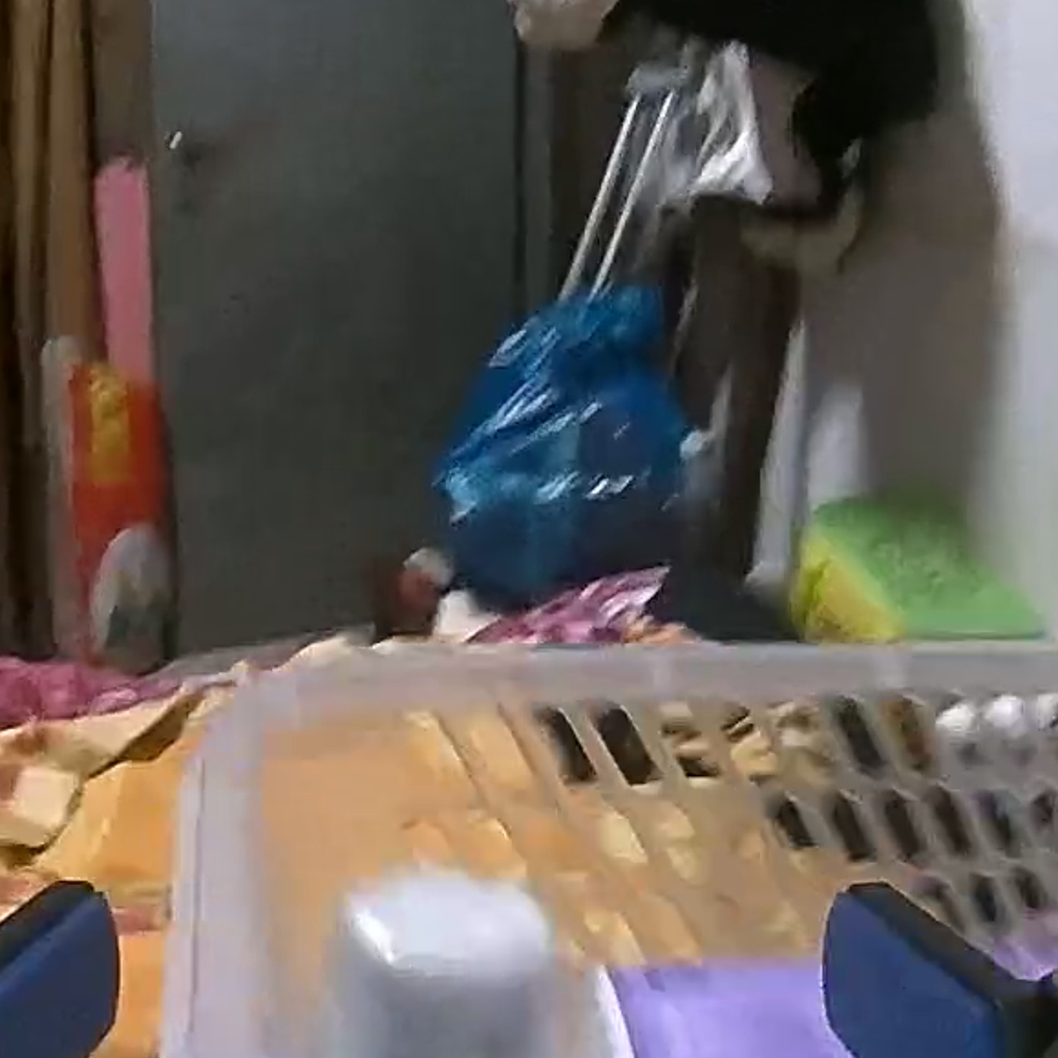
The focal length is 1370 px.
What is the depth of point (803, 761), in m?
0.347
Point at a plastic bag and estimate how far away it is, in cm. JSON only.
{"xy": [563, 465], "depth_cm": 159.9}
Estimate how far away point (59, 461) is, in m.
2.410
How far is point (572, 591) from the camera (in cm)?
141.1
